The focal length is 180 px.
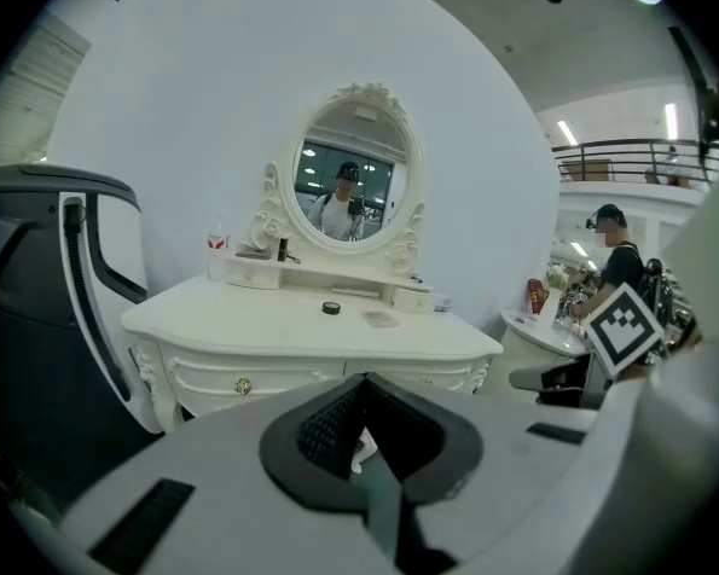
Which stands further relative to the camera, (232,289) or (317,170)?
(317,170)

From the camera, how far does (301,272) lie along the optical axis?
0.604 m

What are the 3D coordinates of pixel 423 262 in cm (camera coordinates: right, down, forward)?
(28.2, -10.9, 77.5)

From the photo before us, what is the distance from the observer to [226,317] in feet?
1.114

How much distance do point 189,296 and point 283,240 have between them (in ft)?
1.022

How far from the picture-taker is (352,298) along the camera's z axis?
2.054 ft

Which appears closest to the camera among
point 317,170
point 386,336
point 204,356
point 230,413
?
point 230,413

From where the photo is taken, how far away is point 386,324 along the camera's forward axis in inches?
18.80

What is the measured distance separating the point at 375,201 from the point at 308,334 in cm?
56.2

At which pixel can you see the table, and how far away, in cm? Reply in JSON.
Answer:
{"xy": [272, 323], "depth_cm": 37.0}

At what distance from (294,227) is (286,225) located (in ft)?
0.088

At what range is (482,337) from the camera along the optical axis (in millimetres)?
524

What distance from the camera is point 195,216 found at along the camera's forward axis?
48.8cm

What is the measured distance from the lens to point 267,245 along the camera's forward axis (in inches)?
23.19

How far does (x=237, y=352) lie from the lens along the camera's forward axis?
0.270 meters

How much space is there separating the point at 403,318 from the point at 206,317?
1.699 ft

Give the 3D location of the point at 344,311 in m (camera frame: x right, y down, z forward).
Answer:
(-0.041, 0.067, 0.516)

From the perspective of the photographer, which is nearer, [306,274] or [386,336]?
[386,336]
